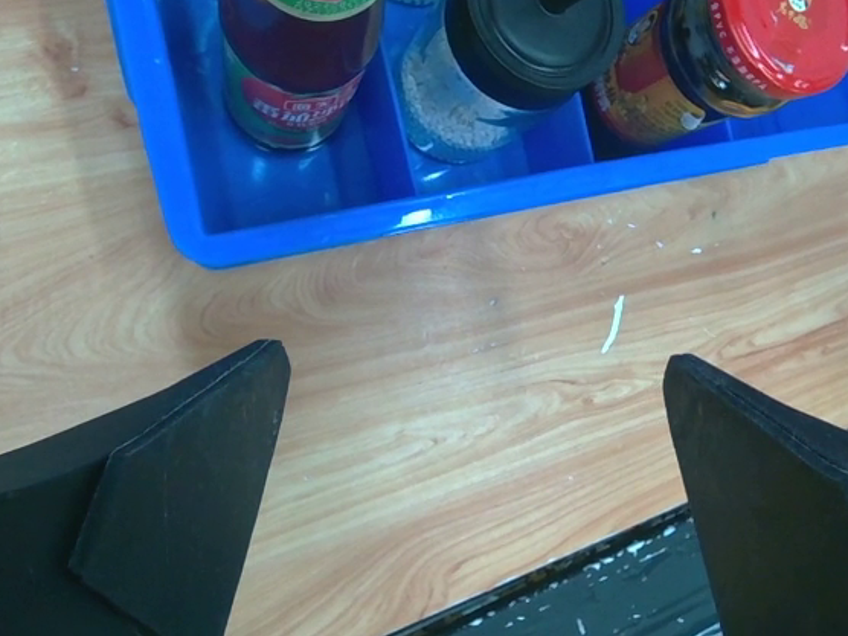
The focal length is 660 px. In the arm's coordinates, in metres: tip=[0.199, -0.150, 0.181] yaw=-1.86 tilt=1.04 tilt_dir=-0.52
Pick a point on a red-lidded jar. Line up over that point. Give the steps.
Red-lidded jar: pixel (745, 44)
Going straight down, the gripper lands at: (343, 358)
Gap right in the image ~ 0.107 m
Gap up in the image ~ 0.109 m
Image right, in the arm's axes = (cos(yaw), sin(yaw)) = (cos(-1.86), sin(-1.86)) = (-0.285, -0.958)
Image up, in the arm's axes = (-sin(yaw), cos(yaw)) = (0.958, -0.285)
Move = gap right * image right + gap up * image up = 0.107 * (-0.285, -0.958) + 0.109 * (0.958, -0.285) = (0.074, -0.134) m
New position = tip + move = (0.199, -0.150) + (0.074, -0.134) = (0.273, -0.284) m
Length of the move = sqrt(0.074**2 + (-0.134)**2) = 0.153 m
Lined up before moving (within 0.02 m)? 0.153 >= 0.02, so no
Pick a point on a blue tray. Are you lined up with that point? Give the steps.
Blue tray: pixel (260, 205)
Going straight down, the gripper lands at: (343, 358)
Gap right in the image ~ -0.042 m
Gap up in the image ~ 0.068 m
Image right, in the arm's axes = (cos(yaw), sin(yaw)) = (cos(-1.86), sin(-1.86)) = (-0.285, -0.958)
Image up, in the arm's axes = (-sin(yaw), cos(yaw)) = (0.958, -0.285)
Move = gap right * image right + gap up * image up = -0.042 * (-0.285, -0.958) + 0.068 * (0.958, -0.285) = (0.077, 0.021) m
New position = tip + move = (0.199, -0.150) + (0.077, 0.021) = (0.276, -0.129) m
Length of the move = sqrt(0.077**2 + 0.021**2) = 0.080 m
Lined up (within 0.02 m)? 0.080 >= 0.02, so no
